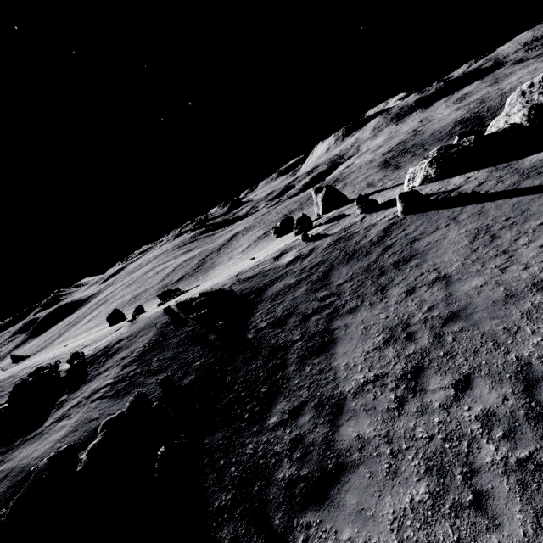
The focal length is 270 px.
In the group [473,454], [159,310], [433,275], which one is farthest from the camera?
[159,310]

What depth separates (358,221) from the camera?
1945cm

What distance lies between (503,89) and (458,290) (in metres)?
89.7

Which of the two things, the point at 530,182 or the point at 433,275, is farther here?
the point at 530,182

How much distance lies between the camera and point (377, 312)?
31.6ft

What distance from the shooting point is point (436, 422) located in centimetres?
575

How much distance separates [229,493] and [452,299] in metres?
8.19

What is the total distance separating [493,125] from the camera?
25078mm

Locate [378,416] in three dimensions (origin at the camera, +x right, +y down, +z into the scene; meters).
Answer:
(2.55, 3.44, 6.46)

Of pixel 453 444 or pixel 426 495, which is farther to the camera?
pixel 453 444

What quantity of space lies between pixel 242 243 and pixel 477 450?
201 ft

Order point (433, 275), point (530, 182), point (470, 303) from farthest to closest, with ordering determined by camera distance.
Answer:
point (530, 182), point (433, 275), point (470, 303)

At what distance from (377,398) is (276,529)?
3.54 m

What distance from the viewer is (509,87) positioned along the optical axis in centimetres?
6438

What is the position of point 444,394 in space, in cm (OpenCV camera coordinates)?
(393, 279, 619)

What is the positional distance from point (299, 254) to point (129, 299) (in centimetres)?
6761

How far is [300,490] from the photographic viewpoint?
582 cm

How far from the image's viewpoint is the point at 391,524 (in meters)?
4.71

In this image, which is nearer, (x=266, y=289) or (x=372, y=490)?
(x=372, y=490)

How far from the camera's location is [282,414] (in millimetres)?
7625

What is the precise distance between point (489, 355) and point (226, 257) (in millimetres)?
56640

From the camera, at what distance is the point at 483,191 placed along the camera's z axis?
14.1 metres

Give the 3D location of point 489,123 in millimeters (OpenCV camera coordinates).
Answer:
(40629, -27641, 50688)
